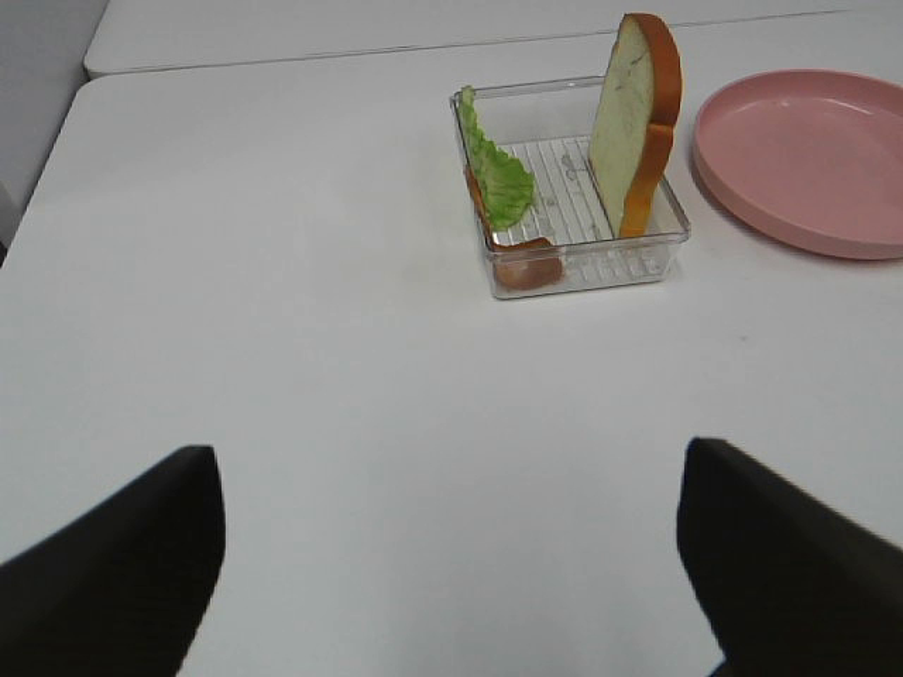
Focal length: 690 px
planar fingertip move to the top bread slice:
right 5.0 inches, up 1.3 inches
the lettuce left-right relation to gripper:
right
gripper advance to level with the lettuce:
16.2 inches
